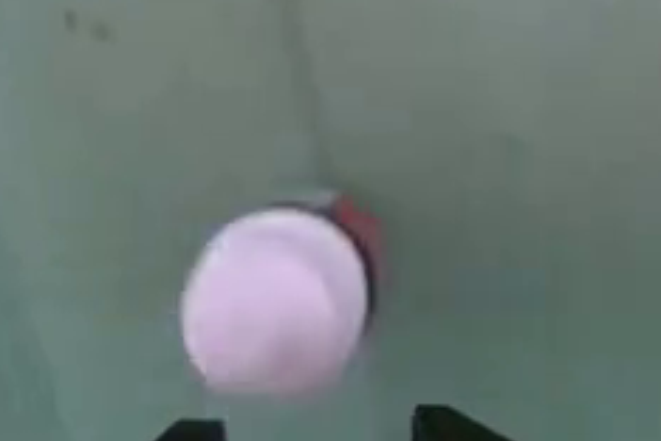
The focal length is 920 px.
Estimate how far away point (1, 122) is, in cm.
12.1
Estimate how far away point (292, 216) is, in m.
0.086
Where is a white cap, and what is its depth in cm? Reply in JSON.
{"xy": [275, 289], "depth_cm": 8.1}
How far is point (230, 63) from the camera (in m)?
0.113
